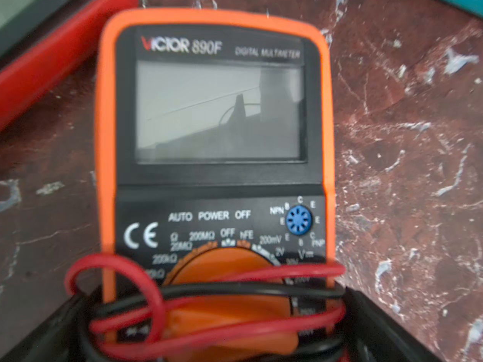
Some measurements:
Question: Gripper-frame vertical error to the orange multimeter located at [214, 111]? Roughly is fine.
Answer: The gripper's vertical error to the orange multimeter located at [214, 111], expressed in its own frame, is 6 cm up.

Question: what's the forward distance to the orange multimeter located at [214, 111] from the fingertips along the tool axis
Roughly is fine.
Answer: Measured along the approach axis, the fingertips are short of the orange multimeter located at [214, 111] by 2 cm.

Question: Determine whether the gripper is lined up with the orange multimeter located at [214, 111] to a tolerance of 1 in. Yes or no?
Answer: no

